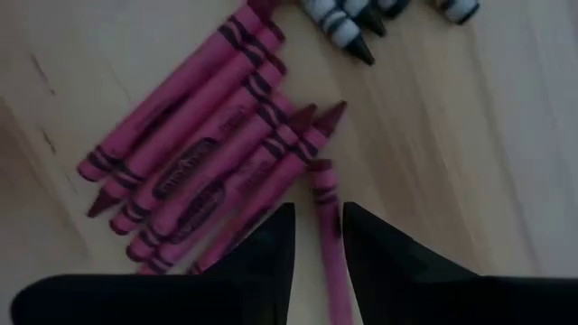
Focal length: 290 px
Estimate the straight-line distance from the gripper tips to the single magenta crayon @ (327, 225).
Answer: approx. 0.006 meters
